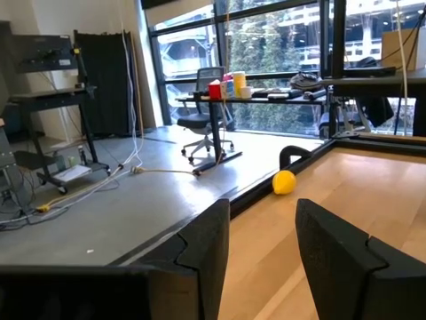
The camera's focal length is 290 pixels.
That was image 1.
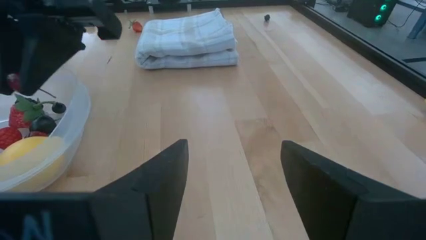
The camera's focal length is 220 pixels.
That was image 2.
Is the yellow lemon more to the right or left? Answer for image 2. left
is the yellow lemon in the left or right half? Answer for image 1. right
